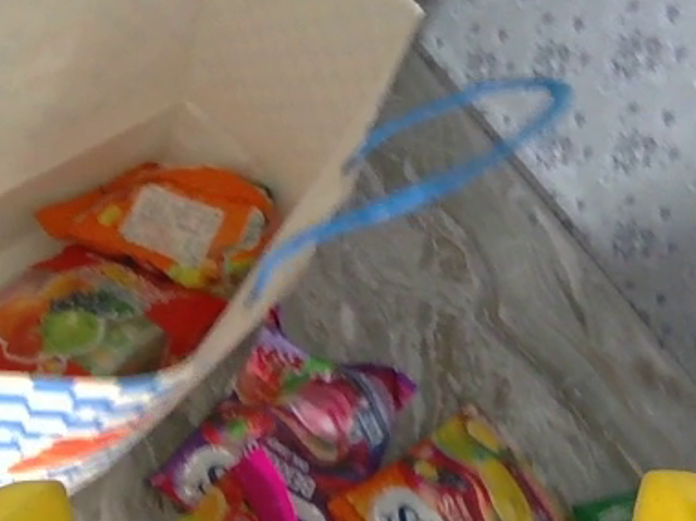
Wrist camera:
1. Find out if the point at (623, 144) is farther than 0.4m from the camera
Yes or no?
yes
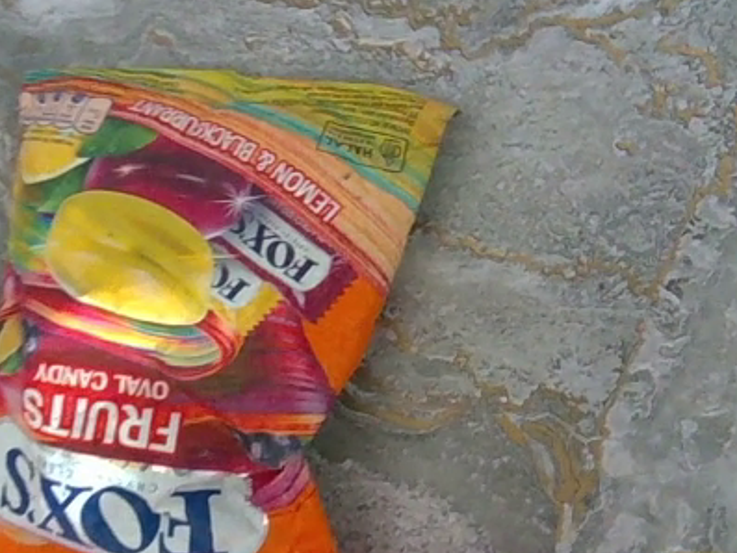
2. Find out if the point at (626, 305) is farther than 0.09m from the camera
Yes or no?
yes
